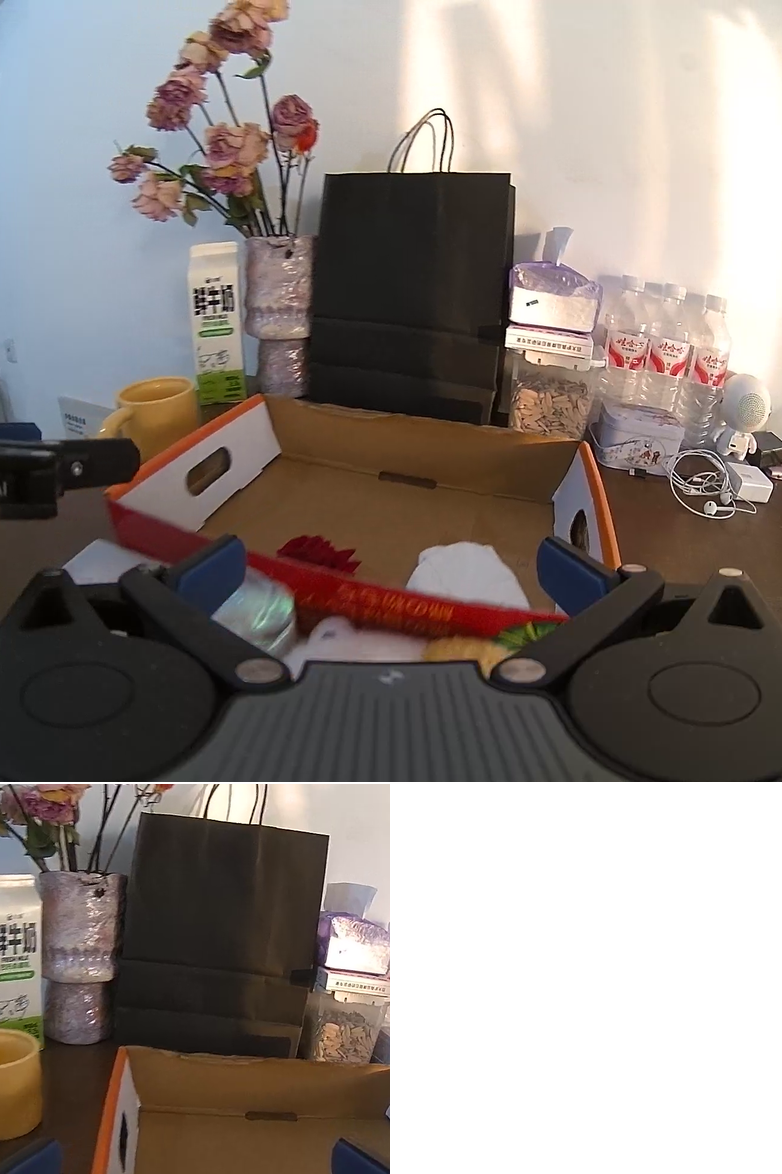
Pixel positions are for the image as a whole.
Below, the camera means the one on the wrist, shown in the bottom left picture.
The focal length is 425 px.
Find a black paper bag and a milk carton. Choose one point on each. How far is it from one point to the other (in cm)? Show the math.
Black paper bag: at (223, 930), depth: about 54.1 cm
Milk carton: at (12, 953), depth: about 48.6 cm
Offset in the image plane: about 26.6 cm
Depth offset = 54.1 - 48.6 = 5.5 cm
Total distance = sqrt(offset in the image plane^2 + depth offset^2) = sqrt(26.6^2 + 5.5^2) = 27.2 cm
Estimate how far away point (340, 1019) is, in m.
0.571
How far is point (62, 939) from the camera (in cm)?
52.2
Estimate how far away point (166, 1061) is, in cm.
42.2
